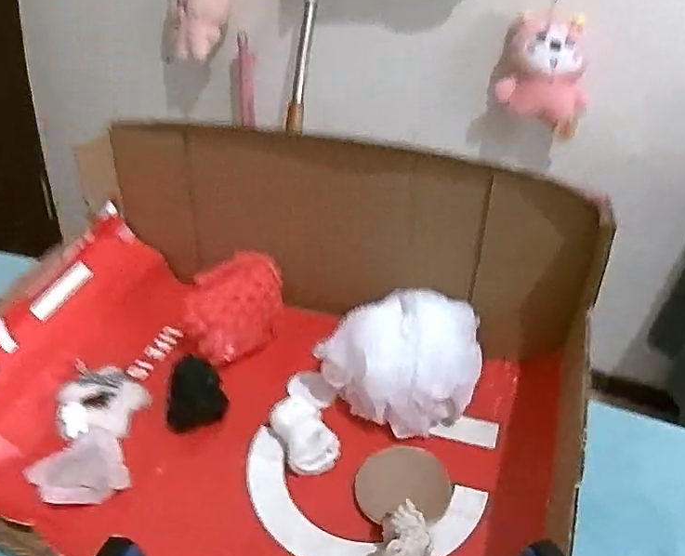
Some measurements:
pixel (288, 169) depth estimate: 377 millimeters
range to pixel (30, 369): 340 millimeters
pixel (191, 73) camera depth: 1360 millimeters
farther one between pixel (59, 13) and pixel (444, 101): Pixel (59, 13)
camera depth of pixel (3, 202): 1532 millimeters
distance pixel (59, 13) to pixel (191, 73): 484 millimeters
